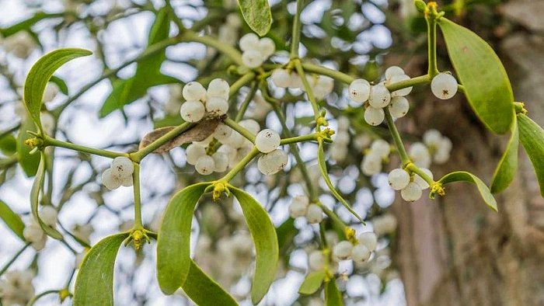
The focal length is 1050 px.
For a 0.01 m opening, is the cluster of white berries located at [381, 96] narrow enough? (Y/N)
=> N
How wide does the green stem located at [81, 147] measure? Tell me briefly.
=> 0.002 m wide.
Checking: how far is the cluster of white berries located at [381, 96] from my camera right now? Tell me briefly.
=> Roughly 0.347 m.
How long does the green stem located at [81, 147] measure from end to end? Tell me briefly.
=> Somewhere around 0.028 m.
